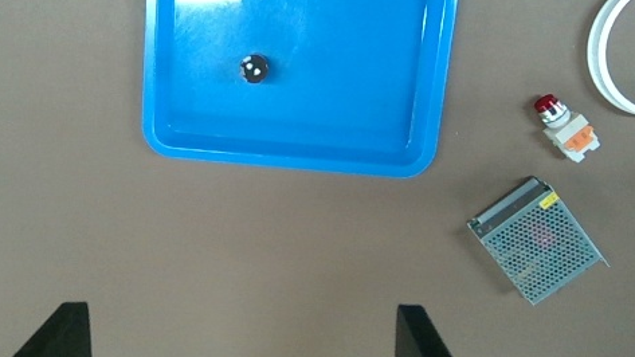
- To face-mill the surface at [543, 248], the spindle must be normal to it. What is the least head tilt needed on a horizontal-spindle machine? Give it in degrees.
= 88
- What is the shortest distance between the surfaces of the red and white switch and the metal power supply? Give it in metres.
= 0.037
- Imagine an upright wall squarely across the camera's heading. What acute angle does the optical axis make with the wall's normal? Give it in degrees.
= 74
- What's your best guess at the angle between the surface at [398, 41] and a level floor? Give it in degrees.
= 1
